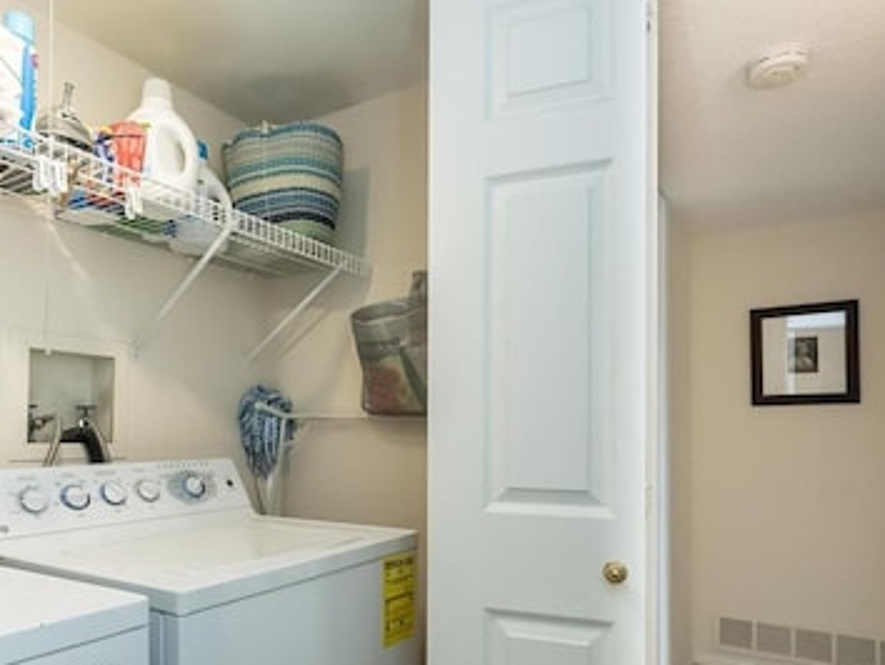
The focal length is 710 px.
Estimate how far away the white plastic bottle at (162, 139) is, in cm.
169.1
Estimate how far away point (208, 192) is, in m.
1.814
